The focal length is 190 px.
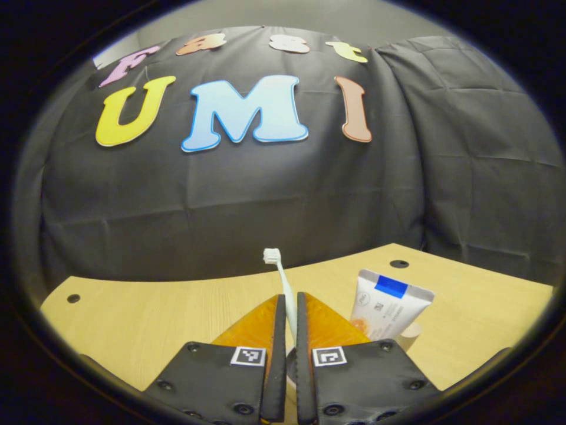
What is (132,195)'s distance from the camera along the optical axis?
0.45m

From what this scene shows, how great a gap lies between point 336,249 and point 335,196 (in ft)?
0.71

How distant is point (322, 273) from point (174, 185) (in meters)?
0.52

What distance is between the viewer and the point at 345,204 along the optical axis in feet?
2.18

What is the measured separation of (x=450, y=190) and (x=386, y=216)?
393 mm

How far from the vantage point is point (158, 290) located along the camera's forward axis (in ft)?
1.18

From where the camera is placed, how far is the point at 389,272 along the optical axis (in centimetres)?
41.8

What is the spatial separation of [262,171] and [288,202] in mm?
141

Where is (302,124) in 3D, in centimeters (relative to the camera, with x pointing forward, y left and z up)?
(60.0, -6.5, 35.3)

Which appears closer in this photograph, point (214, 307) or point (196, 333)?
point (196, 333)

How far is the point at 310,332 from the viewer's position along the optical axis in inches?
2.98

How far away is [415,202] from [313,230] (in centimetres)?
58.8

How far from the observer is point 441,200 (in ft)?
2.25

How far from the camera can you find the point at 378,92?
68.6 centimetres

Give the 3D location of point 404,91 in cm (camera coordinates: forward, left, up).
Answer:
(68.6, -68.0, 79.4)

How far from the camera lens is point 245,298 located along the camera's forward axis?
1.166 ft

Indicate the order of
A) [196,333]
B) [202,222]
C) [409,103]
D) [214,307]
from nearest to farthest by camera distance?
[196,333]
[214,307]
[202,222]
[409,103]

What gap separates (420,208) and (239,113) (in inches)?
37.56

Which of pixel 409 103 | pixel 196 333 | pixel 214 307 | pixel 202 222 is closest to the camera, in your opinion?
pixel 196 333

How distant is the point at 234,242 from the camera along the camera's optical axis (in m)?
0.55

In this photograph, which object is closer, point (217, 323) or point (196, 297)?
point (217, 323)

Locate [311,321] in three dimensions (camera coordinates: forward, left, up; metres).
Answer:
(0.088, -0.015, -0.069)

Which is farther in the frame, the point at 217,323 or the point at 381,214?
the point at 381,214
